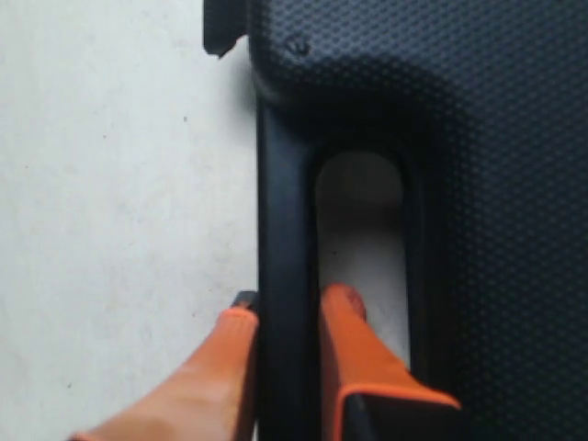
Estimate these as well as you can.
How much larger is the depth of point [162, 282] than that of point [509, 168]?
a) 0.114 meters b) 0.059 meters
b
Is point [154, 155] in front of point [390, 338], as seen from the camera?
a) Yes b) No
b
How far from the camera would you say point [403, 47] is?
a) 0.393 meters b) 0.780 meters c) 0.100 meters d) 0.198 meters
c
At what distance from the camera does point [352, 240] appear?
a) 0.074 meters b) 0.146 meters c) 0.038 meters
b
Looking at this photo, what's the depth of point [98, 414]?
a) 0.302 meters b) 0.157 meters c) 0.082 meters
b
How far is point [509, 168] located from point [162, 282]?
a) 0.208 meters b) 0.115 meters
b
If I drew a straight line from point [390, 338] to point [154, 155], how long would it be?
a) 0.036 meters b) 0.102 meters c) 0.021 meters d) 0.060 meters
b
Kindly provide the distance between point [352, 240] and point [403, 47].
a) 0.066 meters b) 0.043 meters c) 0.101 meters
a
